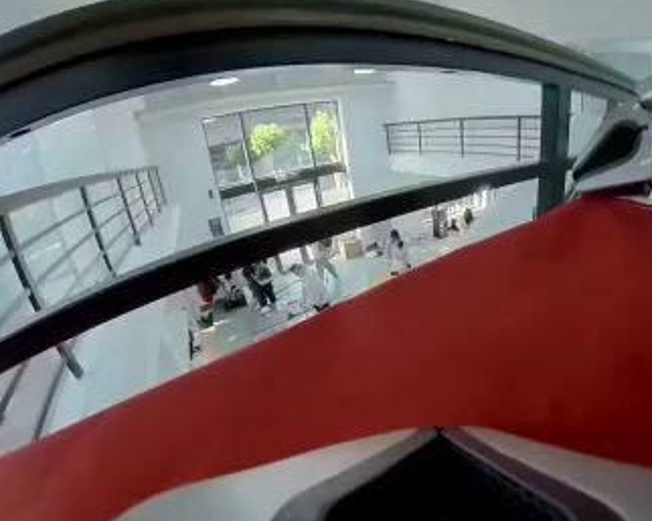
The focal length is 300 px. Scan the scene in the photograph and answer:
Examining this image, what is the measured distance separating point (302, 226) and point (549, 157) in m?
0.517

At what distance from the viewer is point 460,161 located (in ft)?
20.067

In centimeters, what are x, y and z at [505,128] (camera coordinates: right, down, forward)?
(320.9, -259.2, 487.3)

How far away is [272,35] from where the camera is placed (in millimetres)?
260

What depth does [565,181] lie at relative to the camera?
501 mm

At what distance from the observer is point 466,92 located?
533.9 centimetres

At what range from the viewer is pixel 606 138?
208 millimetres

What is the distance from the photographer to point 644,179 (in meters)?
0.163

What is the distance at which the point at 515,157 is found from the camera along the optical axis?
4.841 metres

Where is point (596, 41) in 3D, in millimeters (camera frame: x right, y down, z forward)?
(3785, -3570, 2937)

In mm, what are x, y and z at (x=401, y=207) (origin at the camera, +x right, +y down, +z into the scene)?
(92, -67, 374)

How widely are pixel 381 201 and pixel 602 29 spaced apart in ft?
17.896

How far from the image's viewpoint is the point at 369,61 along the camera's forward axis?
318 mm

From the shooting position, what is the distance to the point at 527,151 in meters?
4.560
